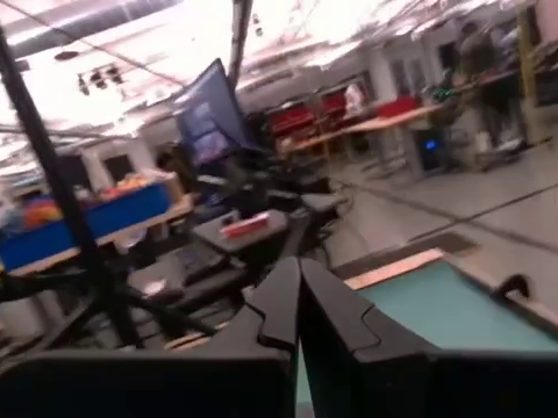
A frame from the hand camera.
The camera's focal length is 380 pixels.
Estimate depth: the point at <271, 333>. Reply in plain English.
Approximately 0.06 meters.

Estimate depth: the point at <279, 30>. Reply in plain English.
Approximately 3.73 meters.

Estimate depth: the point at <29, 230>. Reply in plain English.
Approximately 1.64 meters.

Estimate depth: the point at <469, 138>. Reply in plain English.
Approximately 3.29 meters.

